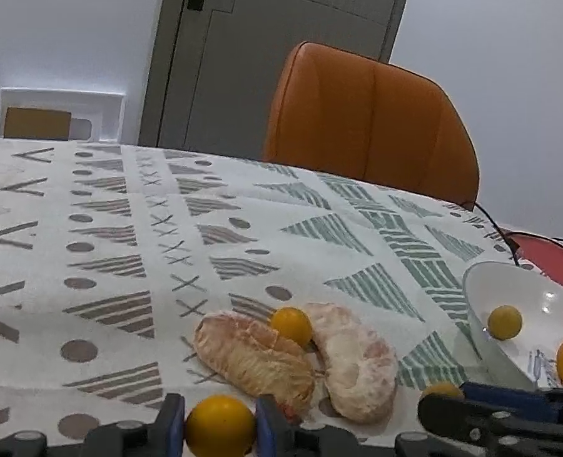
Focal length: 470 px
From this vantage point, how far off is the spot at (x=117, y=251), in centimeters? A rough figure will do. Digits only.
29
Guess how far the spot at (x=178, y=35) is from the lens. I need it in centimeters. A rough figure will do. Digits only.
152
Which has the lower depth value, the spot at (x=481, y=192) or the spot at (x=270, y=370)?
spot at (x=270, y=370)
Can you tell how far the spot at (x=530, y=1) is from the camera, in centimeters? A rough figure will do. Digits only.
108
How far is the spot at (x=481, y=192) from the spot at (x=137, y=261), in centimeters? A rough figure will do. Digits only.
121
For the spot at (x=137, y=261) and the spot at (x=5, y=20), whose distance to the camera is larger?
spot at (x=5, y=20)
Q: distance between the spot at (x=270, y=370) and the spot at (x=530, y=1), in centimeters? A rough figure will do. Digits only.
134
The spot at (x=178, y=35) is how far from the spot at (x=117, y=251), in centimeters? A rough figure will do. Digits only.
144
